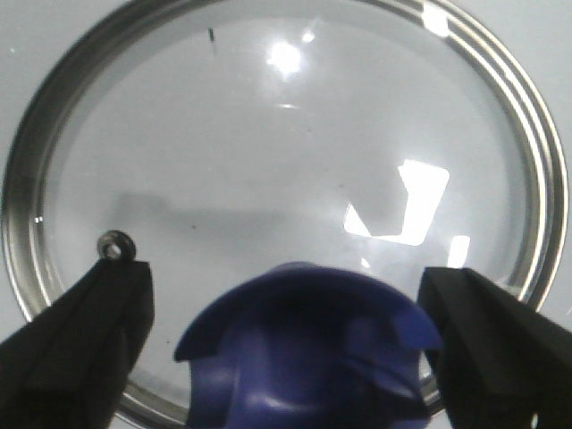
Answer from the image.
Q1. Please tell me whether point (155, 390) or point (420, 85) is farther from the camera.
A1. point (155, 390)

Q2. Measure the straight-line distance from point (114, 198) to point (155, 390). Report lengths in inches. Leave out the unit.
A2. 3.1

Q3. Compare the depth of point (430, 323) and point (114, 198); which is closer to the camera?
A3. point (430, 323)

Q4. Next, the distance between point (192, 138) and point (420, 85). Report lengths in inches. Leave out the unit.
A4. 2.7

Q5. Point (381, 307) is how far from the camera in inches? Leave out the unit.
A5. 3.6

